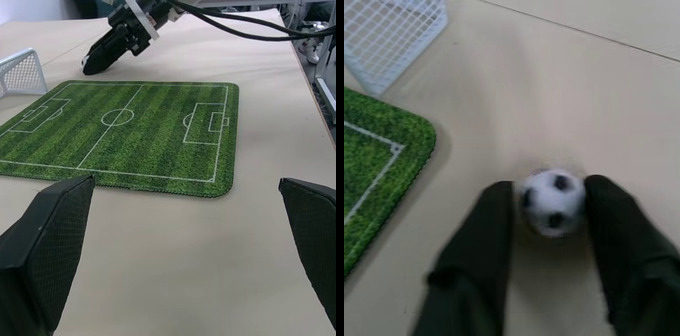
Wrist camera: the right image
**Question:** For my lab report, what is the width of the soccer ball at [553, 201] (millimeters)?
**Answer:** 21

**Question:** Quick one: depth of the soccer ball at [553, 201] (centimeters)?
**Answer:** 8.3

